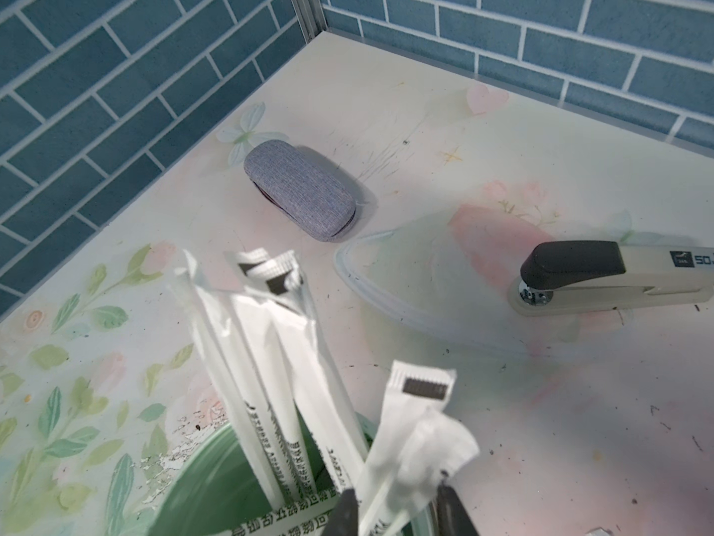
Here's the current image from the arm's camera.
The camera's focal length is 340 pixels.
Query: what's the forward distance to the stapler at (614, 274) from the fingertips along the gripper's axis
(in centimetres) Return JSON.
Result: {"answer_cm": 16.8}
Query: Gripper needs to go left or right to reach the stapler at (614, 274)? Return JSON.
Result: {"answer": "right"}
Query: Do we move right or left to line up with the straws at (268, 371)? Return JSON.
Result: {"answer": "left"}
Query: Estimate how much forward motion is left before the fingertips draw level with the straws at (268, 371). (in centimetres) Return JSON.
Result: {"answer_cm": 2.4}
